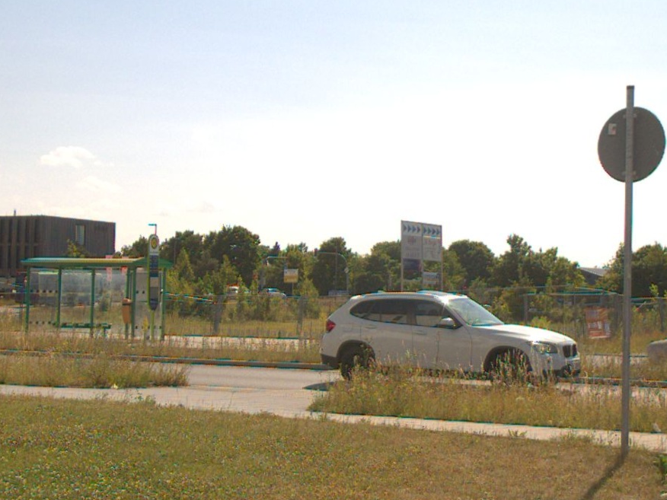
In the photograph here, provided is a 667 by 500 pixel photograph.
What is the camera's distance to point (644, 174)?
33.3ft

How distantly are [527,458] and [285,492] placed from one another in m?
2.69

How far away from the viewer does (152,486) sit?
7881mm

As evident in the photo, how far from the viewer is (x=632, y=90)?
10129mm

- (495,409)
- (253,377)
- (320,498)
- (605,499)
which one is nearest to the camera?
(320,498)

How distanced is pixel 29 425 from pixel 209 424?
1663 millimetres

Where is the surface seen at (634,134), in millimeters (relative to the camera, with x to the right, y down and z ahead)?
(2466, -904, 10167)

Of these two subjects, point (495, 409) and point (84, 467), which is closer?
point (84, 467)

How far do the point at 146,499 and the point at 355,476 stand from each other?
5.95 ft

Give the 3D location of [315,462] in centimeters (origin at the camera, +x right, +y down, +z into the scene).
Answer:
(-14, 151, 915)

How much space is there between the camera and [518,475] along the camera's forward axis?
29.7 ft

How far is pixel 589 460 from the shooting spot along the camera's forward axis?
9741mm

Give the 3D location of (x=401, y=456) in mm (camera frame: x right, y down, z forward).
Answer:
(538, 1555, 9738)

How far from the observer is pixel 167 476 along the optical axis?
8208 millimetres

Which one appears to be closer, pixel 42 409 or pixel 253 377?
pixel 42 409

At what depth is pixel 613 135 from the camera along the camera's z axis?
406 inches

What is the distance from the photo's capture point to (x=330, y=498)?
7863mm

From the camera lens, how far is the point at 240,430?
10.9 metres

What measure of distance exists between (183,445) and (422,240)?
23500 mm

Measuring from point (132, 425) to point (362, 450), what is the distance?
7.51ft

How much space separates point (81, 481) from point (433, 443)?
3.61m

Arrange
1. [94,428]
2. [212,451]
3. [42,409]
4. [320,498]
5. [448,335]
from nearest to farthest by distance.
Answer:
[320,498] → [212,451] → [94,428] → [42,409] → [448,335]

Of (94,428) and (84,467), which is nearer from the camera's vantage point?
(84,467)
